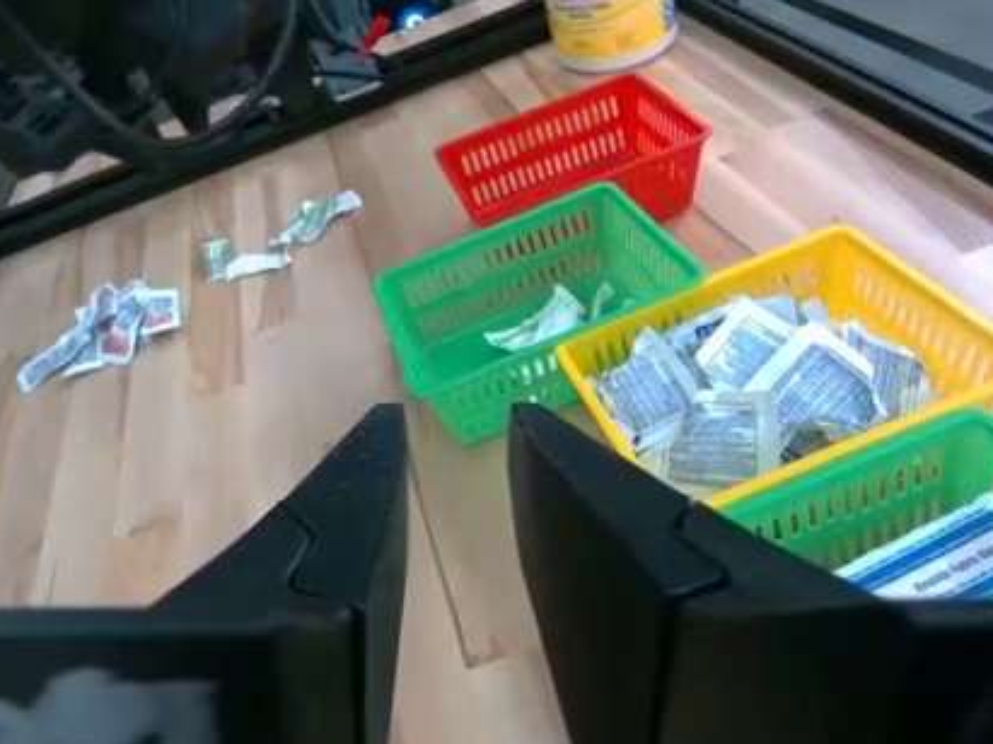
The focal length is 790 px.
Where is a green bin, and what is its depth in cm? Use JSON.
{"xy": [537, 295], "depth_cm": 48.2}
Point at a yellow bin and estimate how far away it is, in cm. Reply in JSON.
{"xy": [791, 375], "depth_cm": 31.8}
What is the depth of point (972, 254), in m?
0.405
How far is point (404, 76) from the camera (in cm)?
76.9
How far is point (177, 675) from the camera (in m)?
0.035
